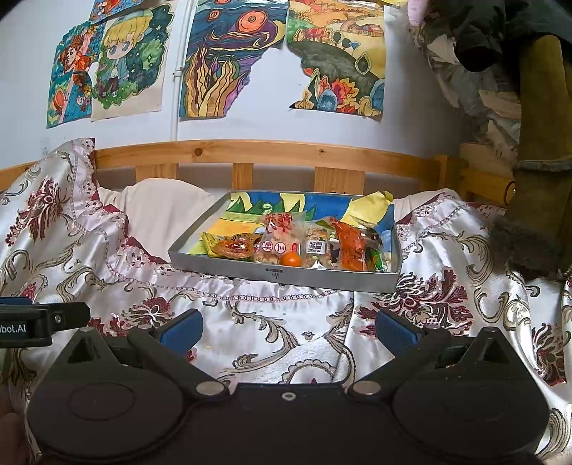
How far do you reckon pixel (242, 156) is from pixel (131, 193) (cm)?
27.5

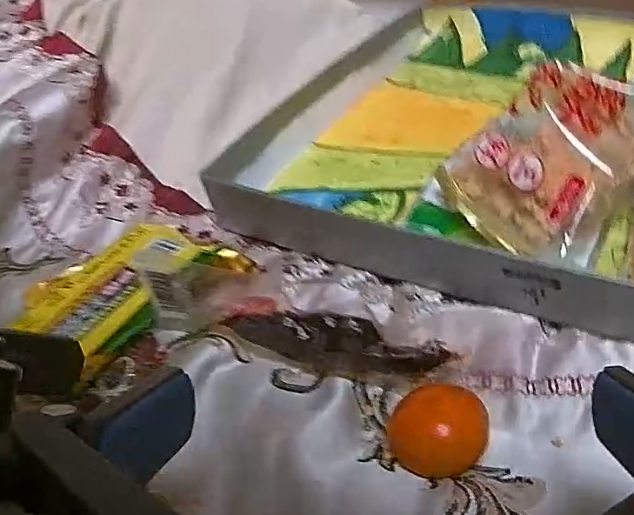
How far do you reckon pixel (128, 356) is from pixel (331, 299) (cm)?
9.2

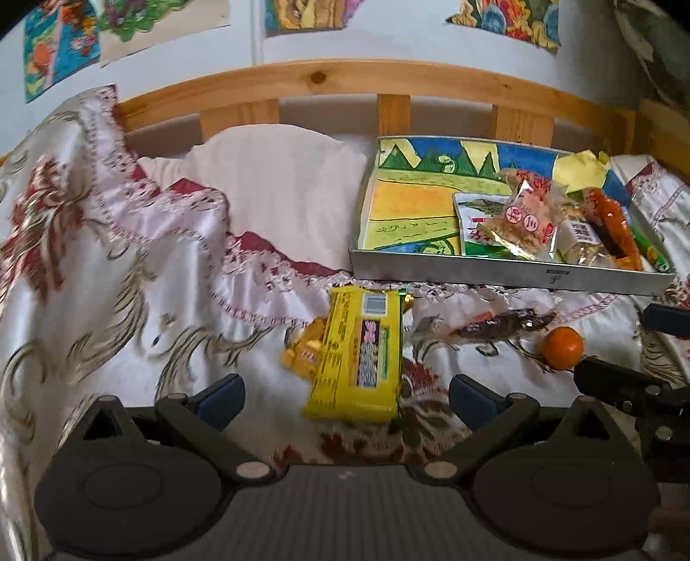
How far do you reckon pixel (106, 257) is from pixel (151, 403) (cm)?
18.9

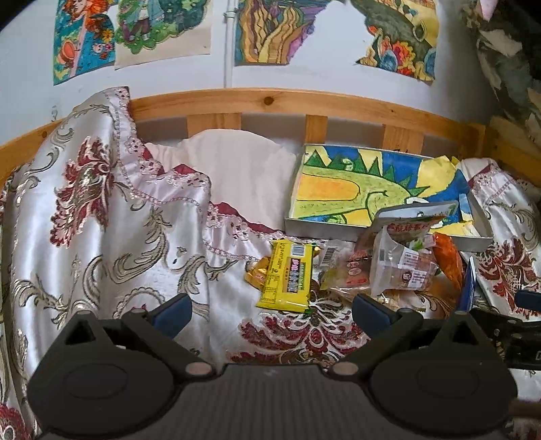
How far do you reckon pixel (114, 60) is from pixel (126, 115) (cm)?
22.6

